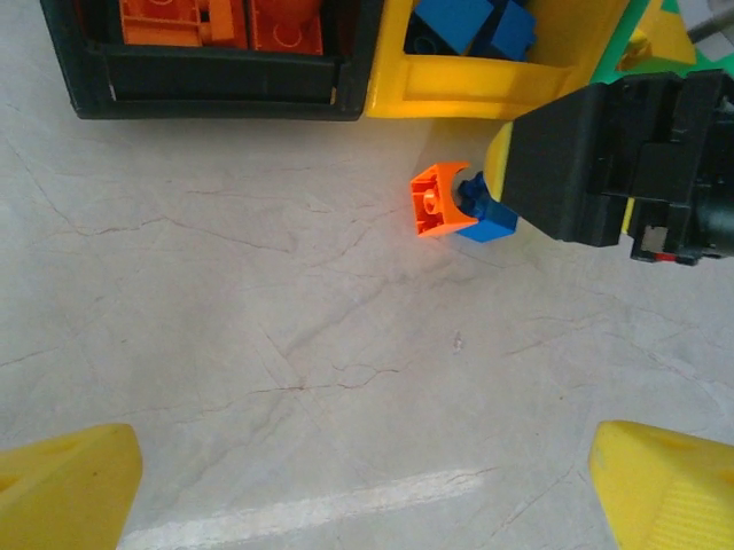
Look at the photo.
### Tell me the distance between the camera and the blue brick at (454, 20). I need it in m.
~0.223 m

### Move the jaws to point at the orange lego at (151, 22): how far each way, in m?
left 0.088 m; up 0.086 m

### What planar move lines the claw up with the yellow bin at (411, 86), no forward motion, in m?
right 0.023 m; up 0.060 m

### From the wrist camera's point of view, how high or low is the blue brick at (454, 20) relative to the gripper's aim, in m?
up 0.090 m

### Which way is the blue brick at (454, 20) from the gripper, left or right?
right

